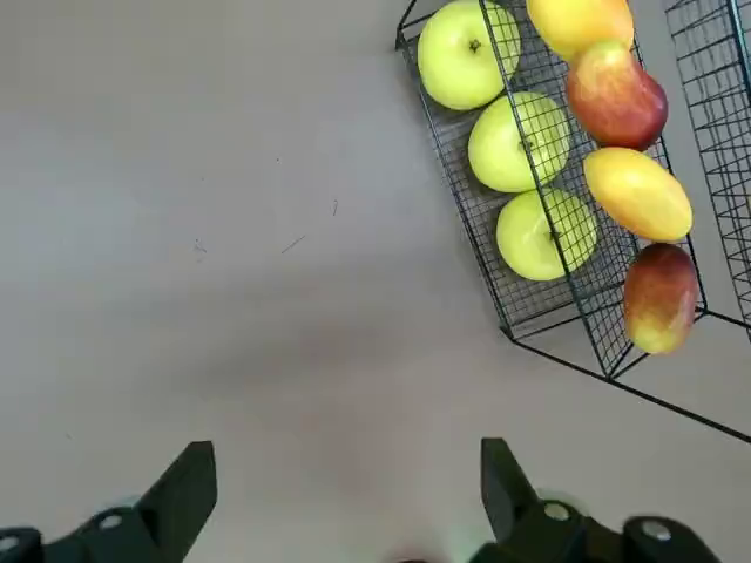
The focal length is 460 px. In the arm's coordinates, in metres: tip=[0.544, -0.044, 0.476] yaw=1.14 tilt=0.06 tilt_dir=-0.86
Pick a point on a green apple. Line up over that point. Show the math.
Green apple: at (499, 161)
Where the gripper would land: (380, 266)
Gap right in the picture ≈ 0.132 m
Gap up in the picture ≈ 0.127 m
Picture right, in the arm's axes = (cos(yaw), sin(yaw)) = (cos(1.14), sin(1.14)) = (0.418, 0.909)
Picture up, in the arm's axes = (-sin(yaw), cos(yaw)) = (-0.909, 0.418)
Move = gap right × picture right + gap up × picture up = 0.132 × (0.418, 0.909) + 0.127 × (-0.909, 0.418) = (-0.060, 0.173) m
Goal = tip + move = (0.544, -0.044) + (-0.060, 0.173) = (0.484, 0.129) m
Length of the move = √((-0.060)² + 0.173²) = 0.183 m
Lined up before moving (within 0.02 m)? 0.183 ≥ 0.02, so no
